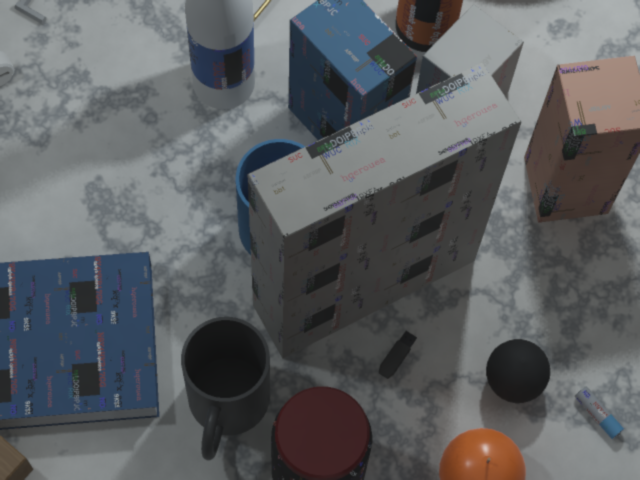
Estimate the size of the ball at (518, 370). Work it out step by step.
Real size ≈ 5.4 cm
Endpoints: (518, 339), (518, 402)
Apparent size = 402 - 339 = 63 px
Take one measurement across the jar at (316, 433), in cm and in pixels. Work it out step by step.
Real size ≈ 7.9 cm
Endpoints: (271, 433), (371, 433)
Apparent size = 371 - 271 = 100 px
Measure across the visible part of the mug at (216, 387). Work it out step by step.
Real size ≈ 7.0 cm
Endpoints: (187, 394), (269, 377)
Apparent size = sqrt((269 - 187)^2 + (394 - 377)^2) = 84 px
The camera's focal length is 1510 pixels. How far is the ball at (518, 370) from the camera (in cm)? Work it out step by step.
Distance from the camera = focal length * real size / apparent size = 1510 * 5.4 / 63 = 129.4 cm
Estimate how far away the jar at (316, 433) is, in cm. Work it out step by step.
Distance from the camera = focal length * real size / apparent size = 1510 * 7.9 / 100 = 119.3 cm
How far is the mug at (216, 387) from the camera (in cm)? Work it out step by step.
Distance from the camera = focal length * real size / apparent size = 1510 * 7.0 / 84 = 125.8 cm
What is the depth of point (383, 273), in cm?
127.8
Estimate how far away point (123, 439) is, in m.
1.316
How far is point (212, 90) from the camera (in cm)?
140.7
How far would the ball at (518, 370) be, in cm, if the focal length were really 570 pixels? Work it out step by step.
Distance from the camera = focal length * real size / apparent size = 570 * 5.4 / 63 = 48.9 cm
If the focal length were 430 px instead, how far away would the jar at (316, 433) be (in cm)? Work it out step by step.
Distance from the camera = focal length * real size / apparent size = 430 * 7.9 / 100 = 34.0 cm
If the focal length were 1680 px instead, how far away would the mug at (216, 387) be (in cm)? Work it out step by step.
Distance from the camera = focal length * real size / apparent size = 1680 * 7.0 / 84 = 140.0 cm
